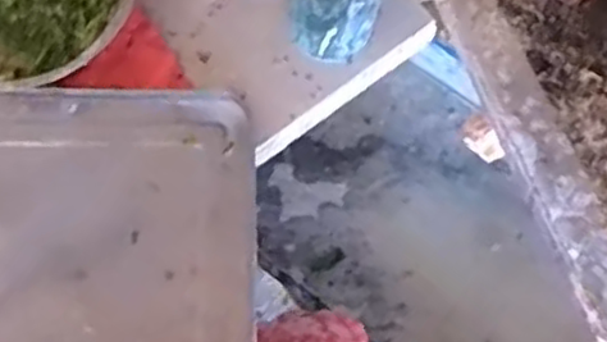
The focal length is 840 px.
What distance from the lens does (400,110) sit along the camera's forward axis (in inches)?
37.40

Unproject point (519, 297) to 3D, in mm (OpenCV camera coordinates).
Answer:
(219, 129, 890)

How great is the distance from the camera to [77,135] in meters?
0.626

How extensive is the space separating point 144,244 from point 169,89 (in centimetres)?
12.5

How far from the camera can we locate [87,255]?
1.939ft

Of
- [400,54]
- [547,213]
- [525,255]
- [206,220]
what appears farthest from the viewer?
[525,255]

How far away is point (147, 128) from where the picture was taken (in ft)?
2.063

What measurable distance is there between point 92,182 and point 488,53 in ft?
0.968

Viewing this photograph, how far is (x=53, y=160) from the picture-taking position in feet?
2.018

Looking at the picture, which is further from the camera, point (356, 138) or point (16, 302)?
point (356, 138)

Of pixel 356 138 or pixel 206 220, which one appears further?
pixel 356 138

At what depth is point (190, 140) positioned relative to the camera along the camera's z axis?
0.627m

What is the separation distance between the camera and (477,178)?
3.006 feet

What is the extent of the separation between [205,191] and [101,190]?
0.076 metres

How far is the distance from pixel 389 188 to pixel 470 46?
35.7cm

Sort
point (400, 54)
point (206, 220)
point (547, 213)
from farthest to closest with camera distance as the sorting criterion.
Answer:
point (400, 54), point (206, 220), point (547, 213)

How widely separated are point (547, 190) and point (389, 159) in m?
0.387

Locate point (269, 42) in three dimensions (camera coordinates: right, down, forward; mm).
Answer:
(-27, -101, 656)

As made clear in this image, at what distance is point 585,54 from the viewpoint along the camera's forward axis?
1.842 feet

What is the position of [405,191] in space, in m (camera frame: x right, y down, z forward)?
(0.109, 0.021, 0.920)

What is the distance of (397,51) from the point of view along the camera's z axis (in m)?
0.682

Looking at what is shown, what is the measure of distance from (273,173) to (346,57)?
282mm

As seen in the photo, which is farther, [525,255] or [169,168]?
[525,255]
